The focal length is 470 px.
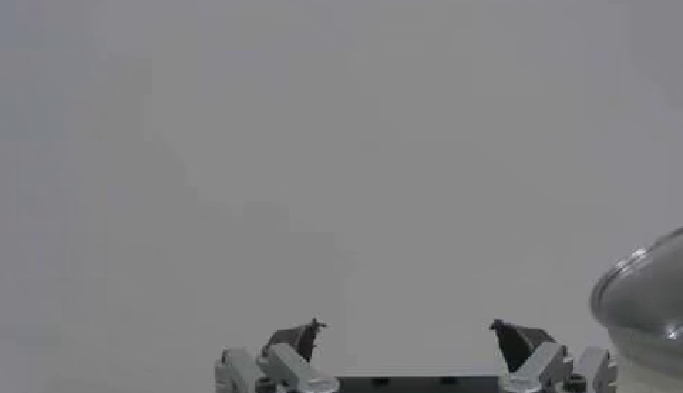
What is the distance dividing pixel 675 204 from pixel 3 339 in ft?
2.730

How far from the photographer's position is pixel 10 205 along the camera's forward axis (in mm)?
574

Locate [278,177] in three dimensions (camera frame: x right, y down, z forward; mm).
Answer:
(-74, -22, 567)

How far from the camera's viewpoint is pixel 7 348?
572 millimetres

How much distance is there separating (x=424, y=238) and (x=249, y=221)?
0.211 m

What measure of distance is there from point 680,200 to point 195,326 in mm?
621

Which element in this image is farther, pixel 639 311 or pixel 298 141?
pixel 298 141

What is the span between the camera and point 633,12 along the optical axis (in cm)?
56.1

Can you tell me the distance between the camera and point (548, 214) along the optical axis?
55.8 centimetres

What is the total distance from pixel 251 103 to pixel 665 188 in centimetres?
52.2

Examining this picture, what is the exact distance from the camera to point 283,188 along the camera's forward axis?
0.567 meters

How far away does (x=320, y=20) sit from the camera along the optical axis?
1.865ft

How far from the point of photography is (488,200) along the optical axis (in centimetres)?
56.0

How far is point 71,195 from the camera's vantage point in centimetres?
57.3

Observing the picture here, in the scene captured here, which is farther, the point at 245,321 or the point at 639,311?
the point at 245,321

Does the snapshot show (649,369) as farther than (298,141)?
No

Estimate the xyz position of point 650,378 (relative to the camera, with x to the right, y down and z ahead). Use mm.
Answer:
(163, 95, 227)
